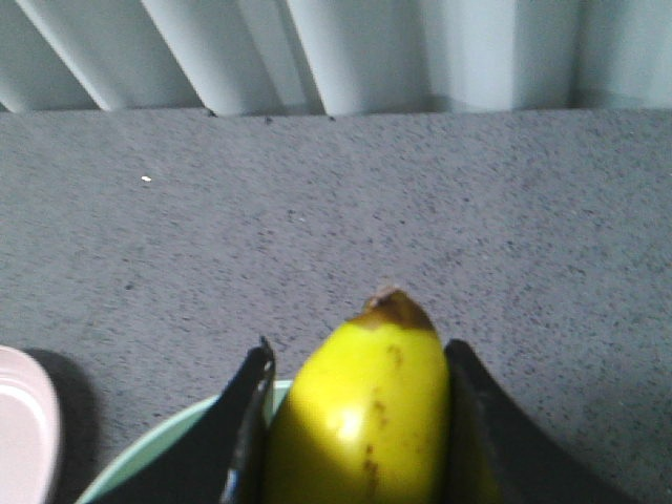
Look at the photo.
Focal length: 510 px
Tell me if point (202, 28) is beyond 90 centimetres from the camera. (yes/no)
no
From this vantage point, how far off is point (236, 86)?
about 48.0 centimetres
Estimate how far from the lens point (624, 333) is.
about 28.6 centimetres
Say the depth of point (161, 411).
about 32.6 centimetres
Distance of point (496, 308) from the lens?
about 31.2 centimetres
